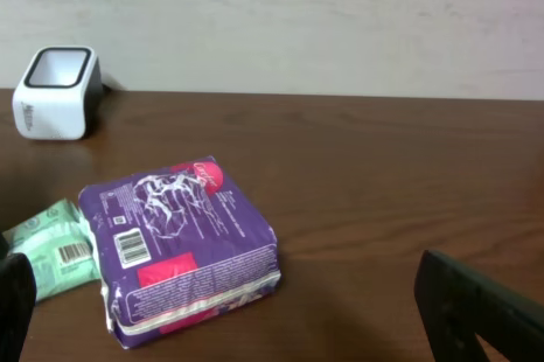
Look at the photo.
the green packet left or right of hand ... left
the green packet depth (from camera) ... 28.4 centimetres
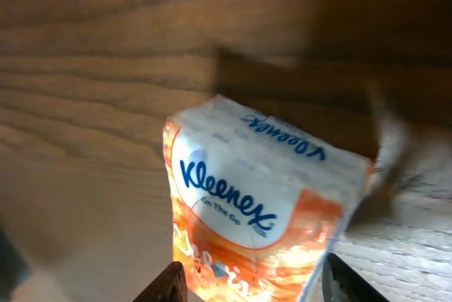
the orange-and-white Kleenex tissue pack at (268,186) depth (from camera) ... 7.3 centimetres
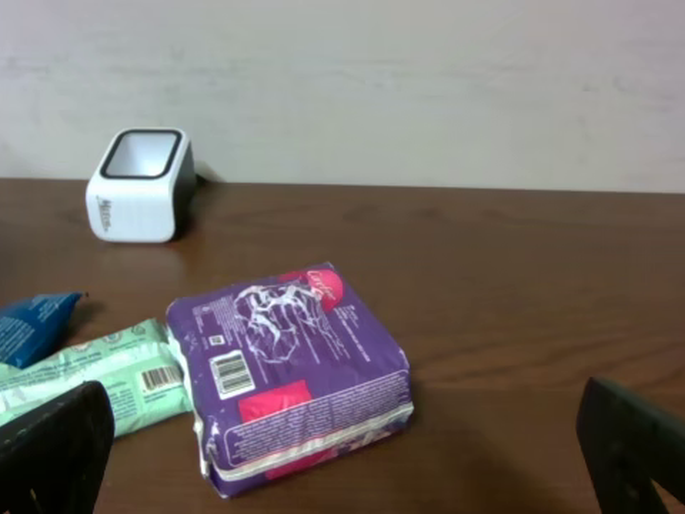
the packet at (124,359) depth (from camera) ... 29.1 centimetres
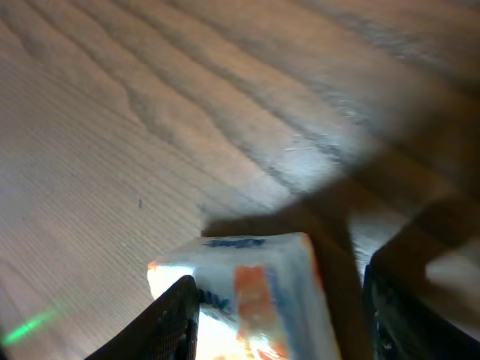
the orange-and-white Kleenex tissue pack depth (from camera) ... 8.9 centimetres
